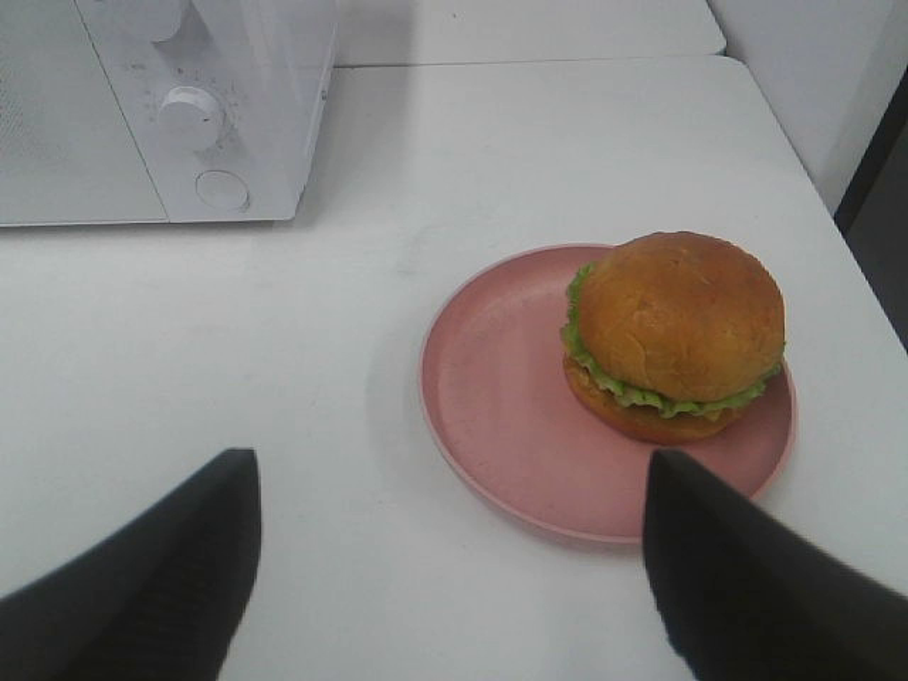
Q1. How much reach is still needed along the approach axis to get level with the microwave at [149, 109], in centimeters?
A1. That'd be 37.3 cm.

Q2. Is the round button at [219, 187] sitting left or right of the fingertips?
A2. Left.

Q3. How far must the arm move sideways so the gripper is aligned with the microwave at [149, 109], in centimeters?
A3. Estimate: 18.6 cm to the left.

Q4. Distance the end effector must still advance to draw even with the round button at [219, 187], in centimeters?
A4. Roughly 40.1 cm ahead of the tips.

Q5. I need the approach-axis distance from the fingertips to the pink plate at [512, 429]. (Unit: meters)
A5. That'd be 0.256 m.

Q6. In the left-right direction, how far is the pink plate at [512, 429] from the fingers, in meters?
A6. Something like 0.039 m to the right.

